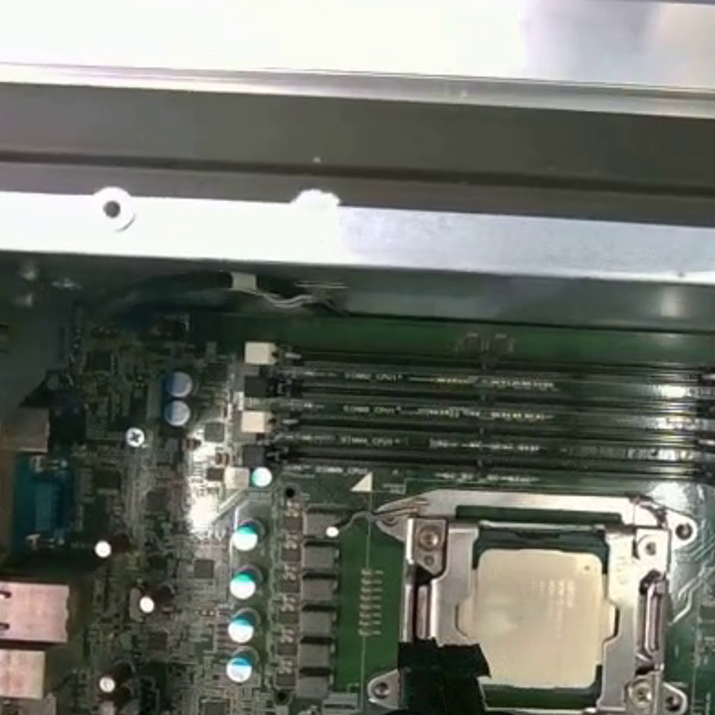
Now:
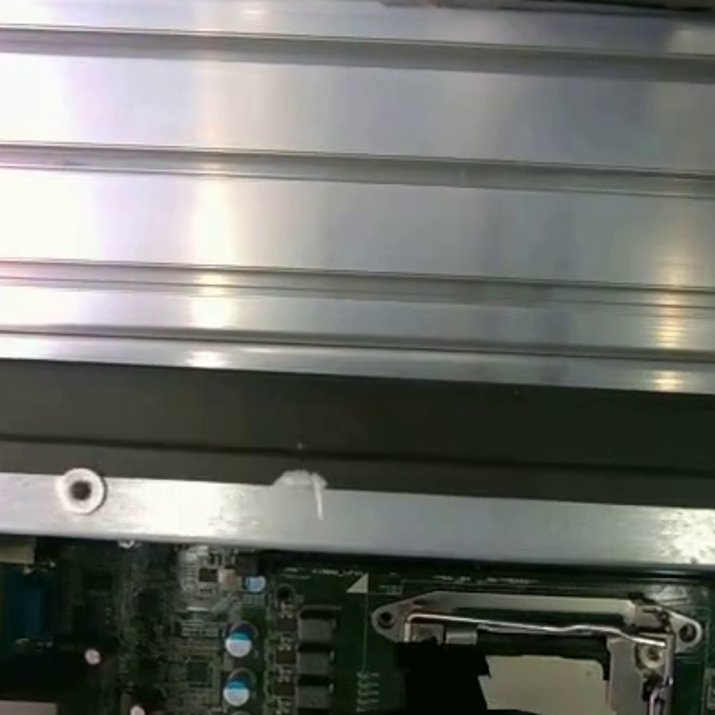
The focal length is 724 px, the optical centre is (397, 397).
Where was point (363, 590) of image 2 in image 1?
[367, 488]
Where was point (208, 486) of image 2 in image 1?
[231, 205]
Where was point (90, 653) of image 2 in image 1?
[101, 546]
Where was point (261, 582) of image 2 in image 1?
[268, 477]
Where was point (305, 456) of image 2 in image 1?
[320, 173]
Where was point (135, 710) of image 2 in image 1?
[145, 601]
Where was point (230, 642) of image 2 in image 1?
[237, 537]
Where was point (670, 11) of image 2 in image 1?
out of view
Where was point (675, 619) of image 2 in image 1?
[671, 517]
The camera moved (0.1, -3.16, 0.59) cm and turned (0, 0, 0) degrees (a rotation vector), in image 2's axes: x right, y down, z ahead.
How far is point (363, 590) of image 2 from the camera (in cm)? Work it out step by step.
Match in image 1: (367, 488)
Lens distortion: small
With the camera's turn undone = (367, 488) rotated by (0, 0, 0) degrees = (367, 488)
Disparity in y = 488 - 590 = -102 px
Pixels from centre = 488 - 397 = 91 px
Depth = (focal length * move down - pixels from centre * move ahead) / disparity = (724 * (-3.16) - 91 * 0.59) / (-102) = (-2287.84 - 53.69) / (-102) = -2341.53 / (-102) = 23.0 cm
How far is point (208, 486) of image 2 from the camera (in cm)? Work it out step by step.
Match in image 1: (231, 205)
Lens distortion: small
With the camera's turn undone = (231, 205) rotated by (0, 0, 0) degrees = (231, 205)
Disparity in y = 205 - 486 = -281 px
Pixels from centre = 205 - 397 = -192 px
Depth = (focal length * move down - pixels from centre * move ahead) / disparity = (724 * (-3.16) - (-192) * 0.59) / (-281) = (-2287.84 - (-113.28)) / (-281) = -2174.56 / (-281) = 7.7 cm
